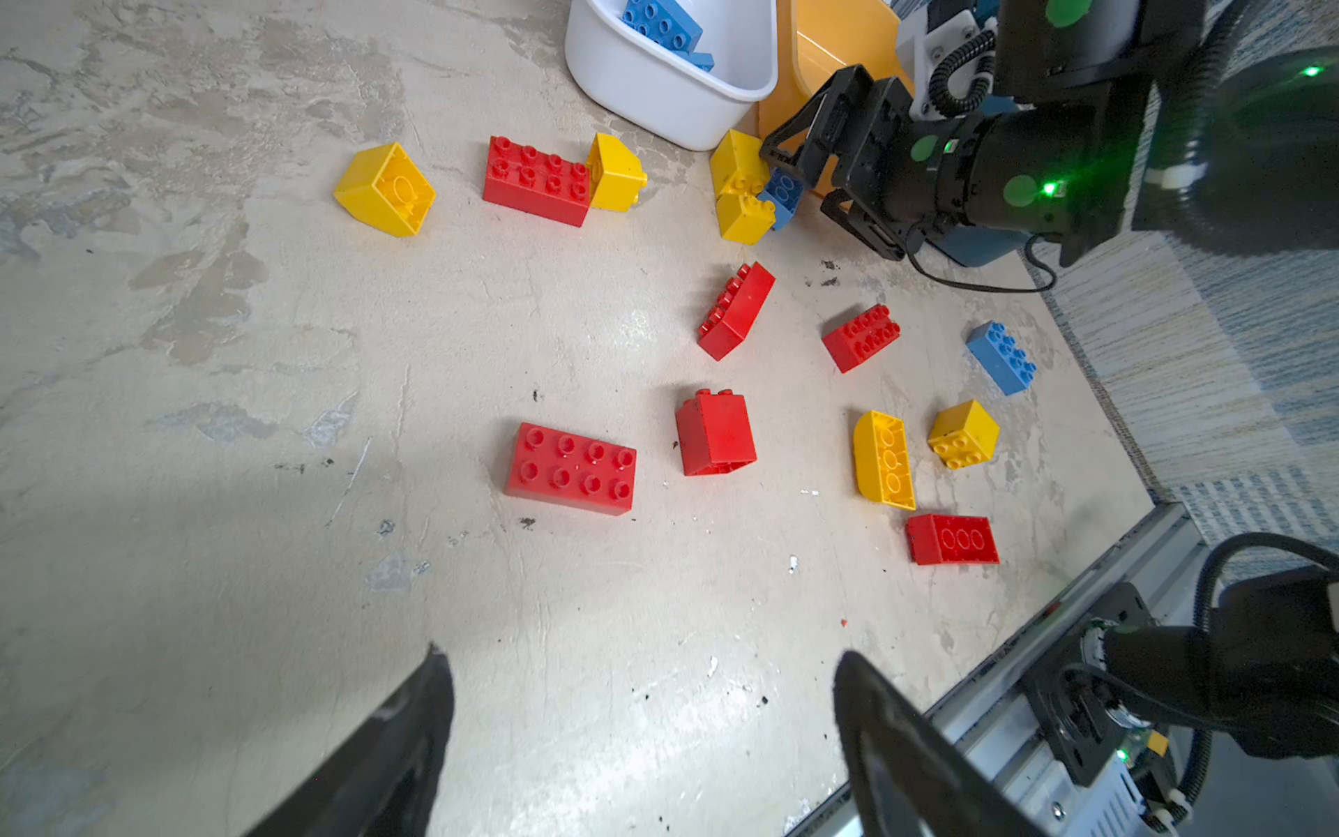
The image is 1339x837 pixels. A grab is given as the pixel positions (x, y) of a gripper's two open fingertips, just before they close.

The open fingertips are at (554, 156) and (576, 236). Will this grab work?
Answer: Yes

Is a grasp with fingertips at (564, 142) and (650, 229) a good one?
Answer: Yes

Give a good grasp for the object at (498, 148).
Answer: [[554, 227], [582, 148]]

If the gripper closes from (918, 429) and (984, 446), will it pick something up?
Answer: Yes

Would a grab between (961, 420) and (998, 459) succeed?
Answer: No

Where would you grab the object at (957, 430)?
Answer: [[929, 432], [968, 472]]

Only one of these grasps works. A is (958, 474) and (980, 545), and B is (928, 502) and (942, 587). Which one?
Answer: B

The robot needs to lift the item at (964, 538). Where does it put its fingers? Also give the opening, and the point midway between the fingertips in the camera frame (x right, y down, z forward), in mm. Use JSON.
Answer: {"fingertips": [[933, 506], [951, 583]], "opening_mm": 52, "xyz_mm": [223, 97, 349]}

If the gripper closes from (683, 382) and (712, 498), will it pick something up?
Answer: Yes

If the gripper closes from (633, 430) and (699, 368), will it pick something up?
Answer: No

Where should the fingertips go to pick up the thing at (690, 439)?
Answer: [[665, 391], [745, 490]]

